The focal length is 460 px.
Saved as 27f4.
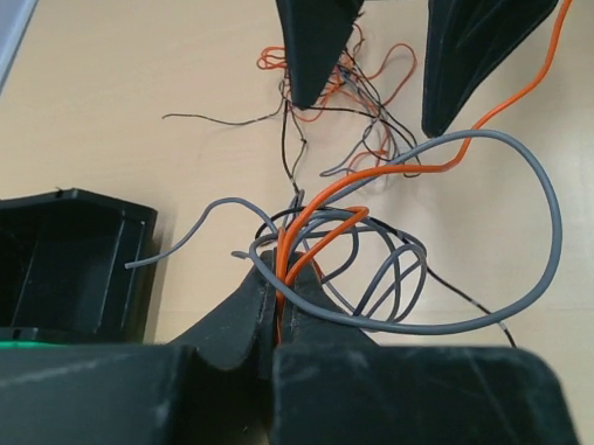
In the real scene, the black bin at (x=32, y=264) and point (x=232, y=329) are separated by 0.46 metres, point to point.
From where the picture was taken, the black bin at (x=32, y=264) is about 0.46 metres away.
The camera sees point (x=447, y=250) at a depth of 0.32 metres.
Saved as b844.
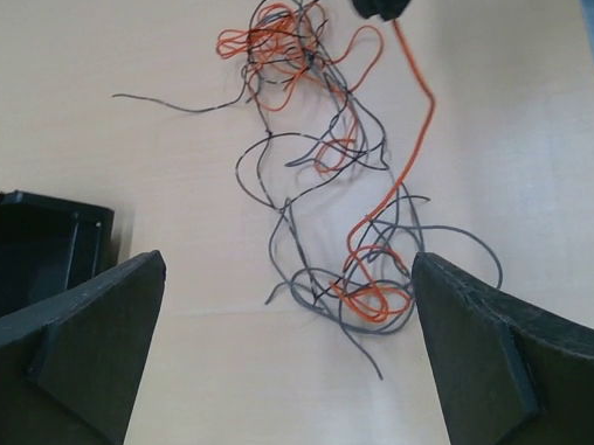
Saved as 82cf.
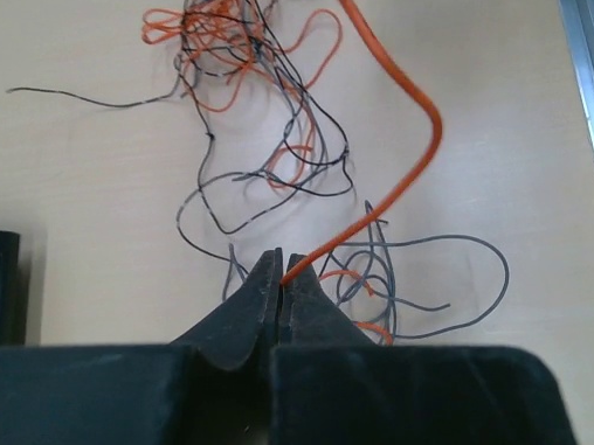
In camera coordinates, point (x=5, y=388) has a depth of 0.03 metres.
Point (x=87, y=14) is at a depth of 0.36 metres.
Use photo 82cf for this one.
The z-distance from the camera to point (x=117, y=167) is 0.33 metres.
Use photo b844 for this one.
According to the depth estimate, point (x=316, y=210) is 0.34 metres from the camera.
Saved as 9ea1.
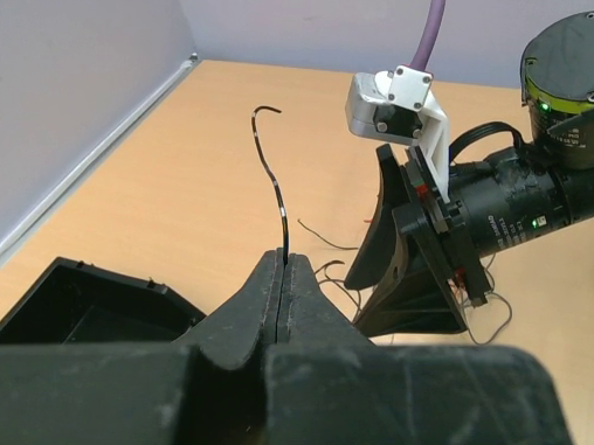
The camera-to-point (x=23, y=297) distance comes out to 0.44 metres.
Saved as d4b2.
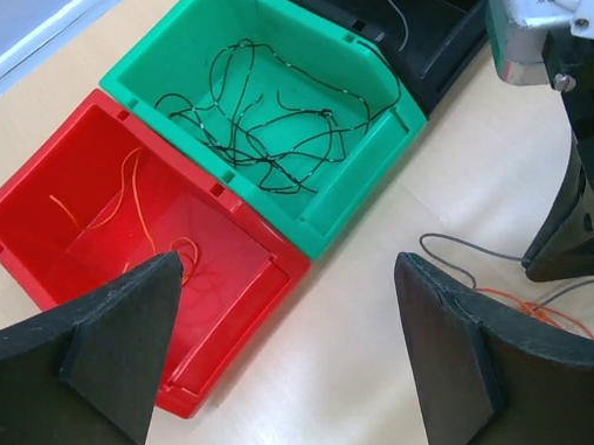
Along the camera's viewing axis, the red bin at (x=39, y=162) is 0.29 metres out.
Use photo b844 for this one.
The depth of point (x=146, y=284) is 0.14 metres.
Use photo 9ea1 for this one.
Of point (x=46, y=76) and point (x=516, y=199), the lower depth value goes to point (x=516, y=199).
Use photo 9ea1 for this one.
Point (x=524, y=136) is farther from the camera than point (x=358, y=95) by 0.37 metres.
